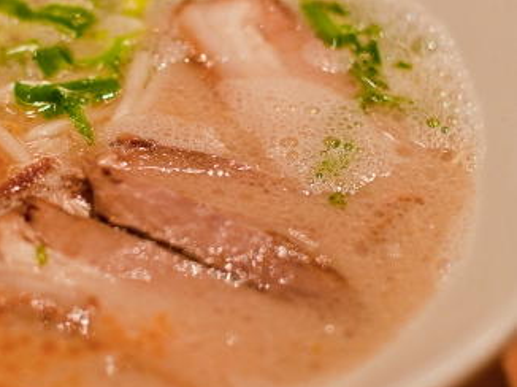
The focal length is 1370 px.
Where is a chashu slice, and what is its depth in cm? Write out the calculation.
Pixel: (206, 221)
Edges: (95, 160), (343, 297)
Size in the image = √((343 - 95)² + (297 - 160)²) = 283 px
Real size ≈ 6.5 cm
Distance from the camera = focal length × real size / size in the image = 1370 × 6.5 / 283 = 31.5 cm
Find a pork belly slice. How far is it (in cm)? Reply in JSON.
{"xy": [116, 298], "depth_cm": 30.6}
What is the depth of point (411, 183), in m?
0.337
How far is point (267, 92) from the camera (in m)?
0.363
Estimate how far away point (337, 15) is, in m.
0.389
